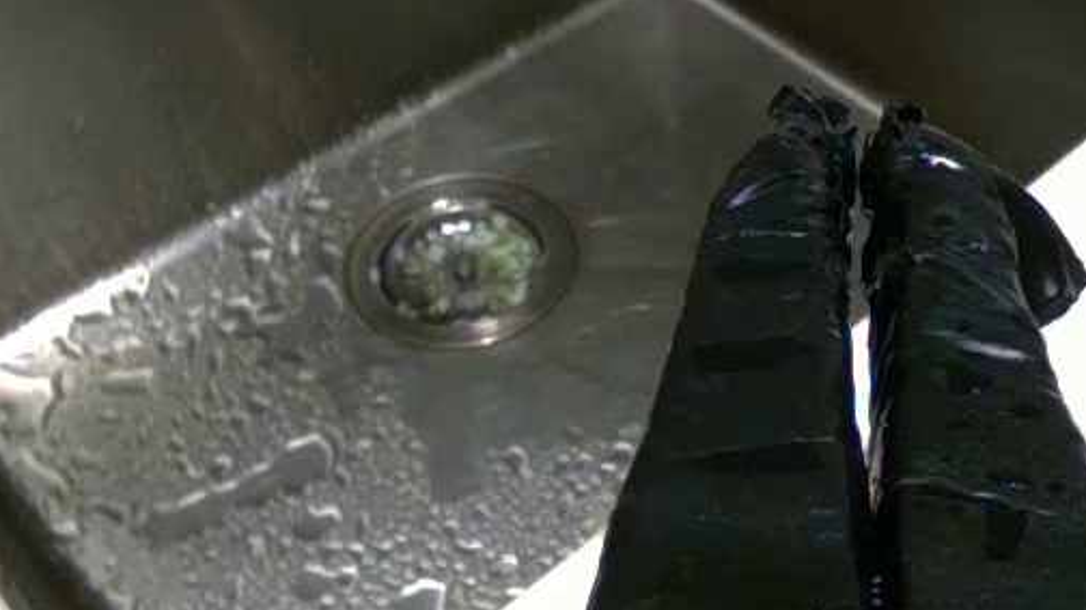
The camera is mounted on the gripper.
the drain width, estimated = 116 mm
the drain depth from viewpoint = 729 mm
